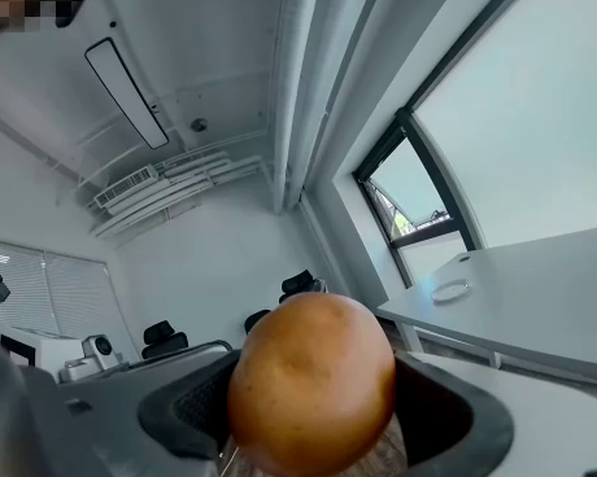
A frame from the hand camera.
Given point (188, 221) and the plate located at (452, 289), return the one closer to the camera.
the plate located at (452, 289)
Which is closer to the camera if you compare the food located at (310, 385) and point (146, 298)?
the food located at (310, 385)
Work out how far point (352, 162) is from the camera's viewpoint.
1.80 m
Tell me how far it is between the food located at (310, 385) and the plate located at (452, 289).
0.74 m
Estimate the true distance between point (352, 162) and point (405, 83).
0.93 m
